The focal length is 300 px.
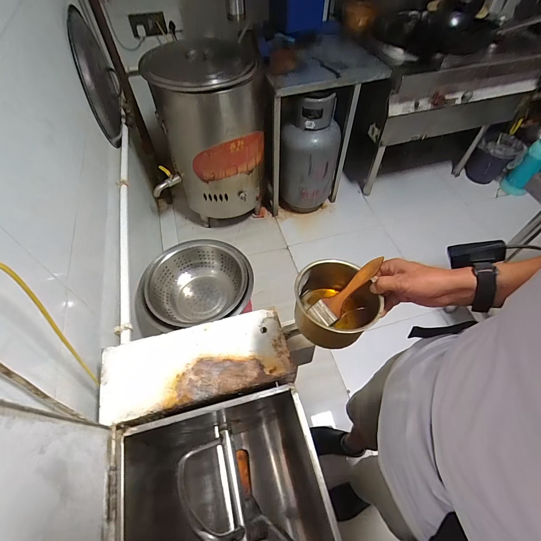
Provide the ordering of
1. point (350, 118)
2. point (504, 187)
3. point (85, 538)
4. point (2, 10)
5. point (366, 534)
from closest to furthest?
1. point (85, 538)
2. point (2, 10)
3. point (366, 534)
4. point (350, 118)
5. point (504, 187)

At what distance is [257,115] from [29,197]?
1.003 metres

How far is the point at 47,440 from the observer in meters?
0.372

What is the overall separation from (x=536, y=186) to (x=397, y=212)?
105.8 cm

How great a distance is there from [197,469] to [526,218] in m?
2.328

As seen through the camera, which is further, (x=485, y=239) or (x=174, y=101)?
(x=485, y=239)

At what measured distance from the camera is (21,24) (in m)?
0.683

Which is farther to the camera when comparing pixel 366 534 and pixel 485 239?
pixel 485 239

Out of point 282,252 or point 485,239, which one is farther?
point 485,239

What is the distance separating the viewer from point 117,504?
48.0cm

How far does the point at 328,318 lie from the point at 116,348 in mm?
427

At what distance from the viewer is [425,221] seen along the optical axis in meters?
1.974

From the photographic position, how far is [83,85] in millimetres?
1054

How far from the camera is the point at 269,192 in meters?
1.851

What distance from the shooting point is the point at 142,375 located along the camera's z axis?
583 mm

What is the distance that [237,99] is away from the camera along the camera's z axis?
122.5 centimetres

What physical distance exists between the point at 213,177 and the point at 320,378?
105.9cm

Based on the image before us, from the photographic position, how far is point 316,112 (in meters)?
1.437

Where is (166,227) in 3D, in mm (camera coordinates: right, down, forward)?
(-623, -259, 1816)

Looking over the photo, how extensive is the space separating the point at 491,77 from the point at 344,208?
0.918 meters

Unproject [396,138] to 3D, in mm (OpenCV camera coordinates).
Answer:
(668, -697, 1603)

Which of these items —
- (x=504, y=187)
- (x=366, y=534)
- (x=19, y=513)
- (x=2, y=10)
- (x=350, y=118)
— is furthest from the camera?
(x=504, y=187)

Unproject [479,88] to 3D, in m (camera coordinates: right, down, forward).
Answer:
(1.013, -0.884, 1.469)
